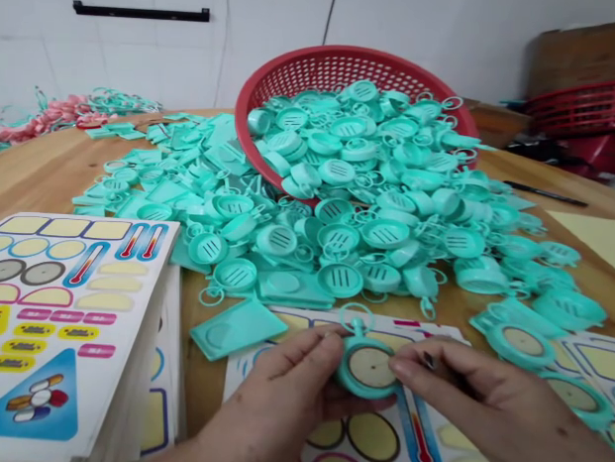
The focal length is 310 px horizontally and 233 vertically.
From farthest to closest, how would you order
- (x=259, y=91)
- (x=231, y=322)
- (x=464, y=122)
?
(x=464, y=122)
(x=259, y=91)
(x=231, y=322)

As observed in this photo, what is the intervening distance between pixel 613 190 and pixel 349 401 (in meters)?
0.965

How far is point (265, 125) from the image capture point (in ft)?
1.486

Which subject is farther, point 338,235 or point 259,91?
point 259,91

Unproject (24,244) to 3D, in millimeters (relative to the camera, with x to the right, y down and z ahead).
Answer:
(-300, 24, 279)

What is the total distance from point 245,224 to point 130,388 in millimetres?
220

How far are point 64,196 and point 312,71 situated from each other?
20.47 inches

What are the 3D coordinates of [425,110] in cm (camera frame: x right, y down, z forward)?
(19.3, -26.7, 54.4)

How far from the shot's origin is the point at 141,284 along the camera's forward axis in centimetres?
27.4

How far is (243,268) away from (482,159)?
0.768 m

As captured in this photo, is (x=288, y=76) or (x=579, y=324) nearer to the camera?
(x=579, y=324)

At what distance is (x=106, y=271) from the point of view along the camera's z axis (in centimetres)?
27.8

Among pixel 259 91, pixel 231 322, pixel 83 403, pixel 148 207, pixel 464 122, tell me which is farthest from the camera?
pixel 464 122

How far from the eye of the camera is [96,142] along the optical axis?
0.615 metres

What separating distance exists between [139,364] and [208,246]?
172 mm

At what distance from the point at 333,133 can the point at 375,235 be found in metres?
0.204

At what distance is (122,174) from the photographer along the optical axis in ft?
1.601

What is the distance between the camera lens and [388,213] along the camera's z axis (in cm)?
40.9

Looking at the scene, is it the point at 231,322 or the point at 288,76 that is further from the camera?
the point at 288,76

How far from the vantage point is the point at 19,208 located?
38.8 cm

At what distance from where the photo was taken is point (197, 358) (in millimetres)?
287

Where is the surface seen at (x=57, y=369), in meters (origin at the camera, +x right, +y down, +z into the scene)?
(-0.172, 0.129, 0.201)

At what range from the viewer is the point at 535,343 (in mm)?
368
